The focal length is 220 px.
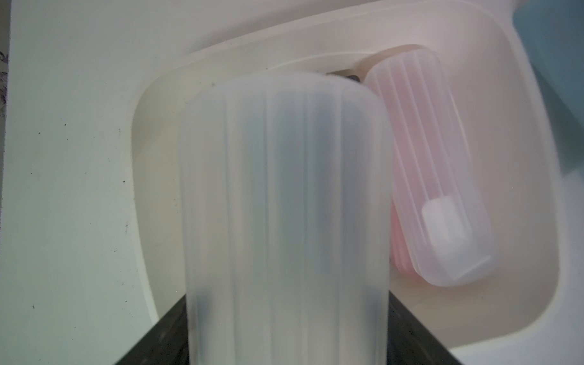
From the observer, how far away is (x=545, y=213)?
0.181m

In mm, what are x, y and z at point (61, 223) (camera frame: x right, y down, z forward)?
(-312, 52, 290)

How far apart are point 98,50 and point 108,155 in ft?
0.443

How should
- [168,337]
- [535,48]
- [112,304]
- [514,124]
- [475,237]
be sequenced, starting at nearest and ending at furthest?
[168,337] → [514,124] → [475,237] → [535,48] → [112,304]

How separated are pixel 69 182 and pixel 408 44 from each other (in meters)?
0.441

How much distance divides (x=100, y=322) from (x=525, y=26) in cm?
61.7

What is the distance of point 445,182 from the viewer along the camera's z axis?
0.702 feet

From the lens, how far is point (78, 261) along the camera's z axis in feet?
0.944

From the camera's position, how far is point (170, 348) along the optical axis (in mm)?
68

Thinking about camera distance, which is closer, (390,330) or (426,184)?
(390,330)

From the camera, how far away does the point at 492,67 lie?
0.607 ft

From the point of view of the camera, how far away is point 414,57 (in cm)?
21.1

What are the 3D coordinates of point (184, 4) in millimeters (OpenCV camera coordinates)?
(-140, -218, 276)

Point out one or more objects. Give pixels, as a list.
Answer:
- frosted pencil case (286, 187)
- storage box (525, 173)

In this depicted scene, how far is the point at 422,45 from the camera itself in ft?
0.676

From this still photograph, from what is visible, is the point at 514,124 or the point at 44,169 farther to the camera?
the point at 44,169

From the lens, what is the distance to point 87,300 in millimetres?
287

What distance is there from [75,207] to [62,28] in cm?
23.3
